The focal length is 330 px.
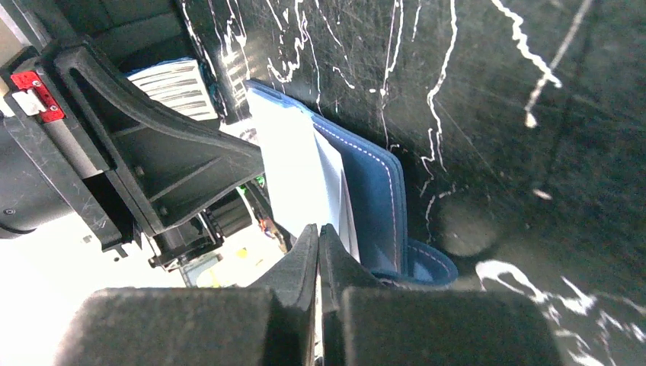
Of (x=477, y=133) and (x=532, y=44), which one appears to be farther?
(x=477, y=133)

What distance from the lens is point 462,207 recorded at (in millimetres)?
100

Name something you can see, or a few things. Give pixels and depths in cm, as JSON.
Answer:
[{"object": "navy cover", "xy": [377, 190], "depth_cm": 12.5}]

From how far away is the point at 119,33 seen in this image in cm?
28.6

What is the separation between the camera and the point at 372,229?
0.140 metres

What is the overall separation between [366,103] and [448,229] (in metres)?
0.052

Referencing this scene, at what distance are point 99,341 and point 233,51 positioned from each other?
22.4 centimetres

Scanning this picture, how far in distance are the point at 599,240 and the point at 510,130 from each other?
0.029 metres

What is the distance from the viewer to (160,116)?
0.173 m

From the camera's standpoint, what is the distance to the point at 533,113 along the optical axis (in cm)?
6.7

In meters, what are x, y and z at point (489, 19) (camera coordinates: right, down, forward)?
(0.033, -0.033, 0.065)

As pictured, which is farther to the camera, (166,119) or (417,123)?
(166,119)

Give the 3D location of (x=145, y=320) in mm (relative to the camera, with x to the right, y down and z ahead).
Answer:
(-17, 13, 31)

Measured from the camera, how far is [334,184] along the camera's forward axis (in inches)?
5.66

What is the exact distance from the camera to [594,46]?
5.3 centimetres

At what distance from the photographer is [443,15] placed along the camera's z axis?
0.241 ft

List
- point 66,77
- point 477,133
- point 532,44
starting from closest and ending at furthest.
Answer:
point 532,44, point 477,133, point 66,77

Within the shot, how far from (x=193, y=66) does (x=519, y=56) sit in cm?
30.5
